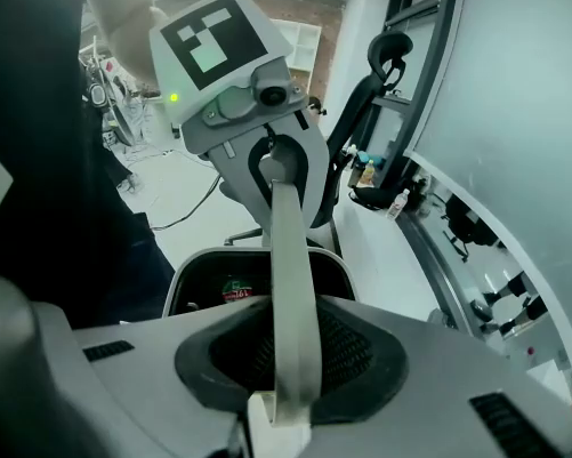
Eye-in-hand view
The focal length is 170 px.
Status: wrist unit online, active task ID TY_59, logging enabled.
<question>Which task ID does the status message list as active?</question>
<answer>The active task ID is TY_59.</answer>
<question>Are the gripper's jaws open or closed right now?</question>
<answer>They look closed, or nearly so, around a long pale strip.</answer>
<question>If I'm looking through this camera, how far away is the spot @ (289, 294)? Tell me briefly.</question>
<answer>The spot @ (289, 294) appears at a camera distance of 97 mm.</answer>
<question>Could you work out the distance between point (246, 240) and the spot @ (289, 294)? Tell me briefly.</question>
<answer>Going straight from point (246, 240) to the spot @ (289, 294) covers 1176 mm.</answer>
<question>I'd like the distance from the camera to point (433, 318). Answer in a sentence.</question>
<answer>Seen from the camera, point (433, 318) lies at a depth of 537 mm.</answer>
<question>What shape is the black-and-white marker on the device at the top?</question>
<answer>The marker is square.</answer>
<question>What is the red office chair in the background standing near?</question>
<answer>The office chair is black rather than red, and it stands near a dark-framed glass panel.</answer>
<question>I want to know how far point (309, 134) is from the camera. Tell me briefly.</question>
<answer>The distance from the camera to point (309, 134) is 129 mm.</answer>
